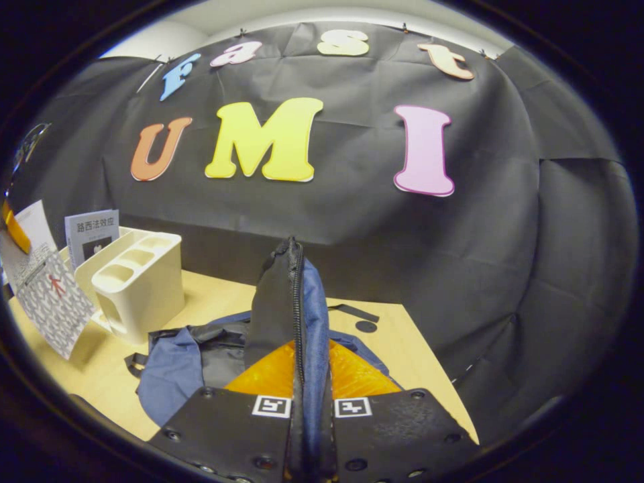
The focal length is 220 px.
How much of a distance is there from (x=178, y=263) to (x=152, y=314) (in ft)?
0.461

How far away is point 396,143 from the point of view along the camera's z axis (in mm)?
491

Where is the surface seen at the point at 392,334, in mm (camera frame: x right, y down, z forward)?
(167, 240, 453)

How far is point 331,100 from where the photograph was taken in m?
0.519

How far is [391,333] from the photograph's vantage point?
1.505 feet

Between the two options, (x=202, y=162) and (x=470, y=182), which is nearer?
(x=470, y=182)

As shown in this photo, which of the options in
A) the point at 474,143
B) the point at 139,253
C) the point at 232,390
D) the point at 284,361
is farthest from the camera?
the point at 474,143

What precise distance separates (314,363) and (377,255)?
1.591 ft

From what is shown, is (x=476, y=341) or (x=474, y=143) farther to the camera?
(x=476, y=341)

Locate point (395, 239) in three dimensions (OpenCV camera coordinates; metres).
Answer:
(0.186, -0.008, 0.537)

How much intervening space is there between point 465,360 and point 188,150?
1260mm

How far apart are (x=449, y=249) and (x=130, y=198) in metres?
1.154

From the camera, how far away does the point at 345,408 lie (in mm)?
56

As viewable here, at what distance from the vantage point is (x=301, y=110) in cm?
53.5

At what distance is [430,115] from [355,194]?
343 millimetres

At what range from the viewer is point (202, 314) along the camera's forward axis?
420mm

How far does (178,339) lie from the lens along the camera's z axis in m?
0.268

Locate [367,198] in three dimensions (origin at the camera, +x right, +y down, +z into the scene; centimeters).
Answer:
(11.3, -12.0, 52.4)

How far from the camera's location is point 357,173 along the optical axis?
523 millimetres

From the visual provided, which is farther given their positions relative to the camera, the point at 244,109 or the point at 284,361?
the point at 244,109

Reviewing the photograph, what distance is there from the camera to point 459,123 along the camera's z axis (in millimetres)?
440

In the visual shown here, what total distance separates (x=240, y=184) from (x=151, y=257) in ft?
1.135

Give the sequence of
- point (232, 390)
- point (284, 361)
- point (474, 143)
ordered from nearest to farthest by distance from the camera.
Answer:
point (232, 390), point (284, 361), point (474, 143)
